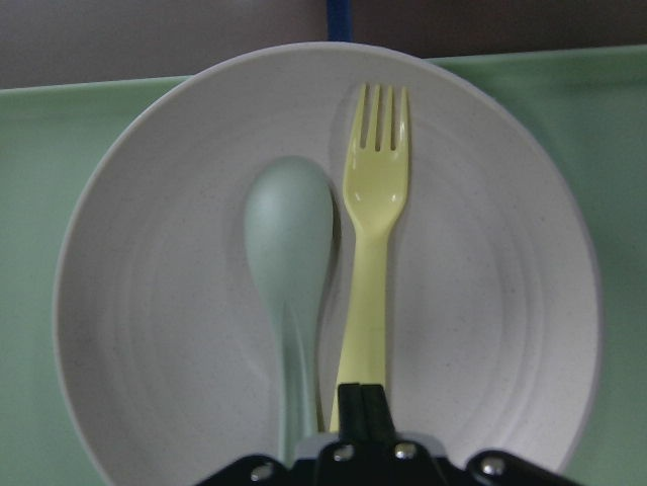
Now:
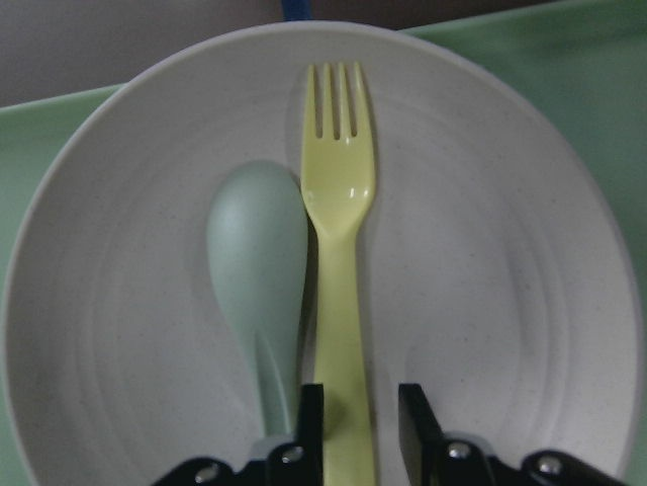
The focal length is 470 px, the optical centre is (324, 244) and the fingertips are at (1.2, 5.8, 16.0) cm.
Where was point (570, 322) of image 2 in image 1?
[545, 323]
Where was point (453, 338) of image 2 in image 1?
[445, 328]
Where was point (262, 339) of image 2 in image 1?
[289, 309]
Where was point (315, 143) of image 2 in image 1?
[359, 151]
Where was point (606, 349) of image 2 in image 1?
[571, 348]
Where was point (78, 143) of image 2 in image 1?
[140, 124]
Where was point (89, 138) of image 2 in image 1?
[150, 121]
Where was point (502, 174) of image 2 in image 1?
[503, 192]
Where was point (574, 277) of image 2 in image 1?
[552, 285]
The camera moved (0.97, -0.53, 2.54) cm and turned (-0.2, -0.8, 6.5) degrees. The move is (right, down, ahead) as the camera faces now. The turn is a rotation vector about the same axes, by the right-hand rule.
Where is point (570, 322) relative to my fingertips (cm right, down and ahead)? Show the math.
Same point in image 1: (545, 323)
Lens distortion: small
Without the rotation = (545, 323) rotated by (0.2, 0.8, -6.5) degrees = (560, 296)
Parallax in y = 296 − 322 = -26 px
Pixels from centre = 296 − 244 = 52 px
Depth = (focal length × move down − pixels from centre × move ahead) ÷ parallax = (470 × (-0.53) − 52 × 2.54) ÷ (-26) = (-249.1 − 132.08) ÷ (-26) = -381.18 ÷ (-26) = 14.7 cm
Right of the camera = (x − centre x) × depth ÷ focal length = (570 − 324) × 14.7 ÷ 470 = 7.7 cm
Down from the camera = (y − centre y) × depth ÷ focal length = (322 − 244) × 14.7 ÷ 470 = 2.4 cm
Offset = (right, down, depth) − fingertips = (7.7, 2.4, 14.7) − (1.2, 5.8, 16.0) = (6.5, -3.4, -1.3) cm
Between the fingers? no
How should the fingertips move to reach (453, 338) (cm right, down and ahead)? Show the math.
Same point in image 1: (445, 328)
Lens distortion: small
Without the rotation = (445, 328) rotated by (0.2, 0.8, -6.5) degrees = (461, 312)
Parallax in y = 312 − 338 = -26 px
Pixels from centre = 312 − 244 = 68 px
Depth = (focal length × move down − pixels from centre × move ahead) ÷ parallax = (470 × (-0.53) − 68 × 2.54) ÷ (-26) = (-249.1 − 172.72) ÷ (-26) = -421.82 ÷ (-26) = 16.2 cm
Right of the camera = (x − centre x) × depth ÷ focal length = (453 − 324) × 16.2 ÷ 470 = 4.4 cm
Down from the camera = (y − centre y) × depth ÷ focal length = (338 − 244) × 16.2 ÷ 470 = 3.2 cm
Offset = (right, down, depth) − fingertips = (4.4, 3.2, 16.2) − (1.2, 5.8, 16.0) = (3.2, -2.6, 0.2) cm
Between the fingers? no
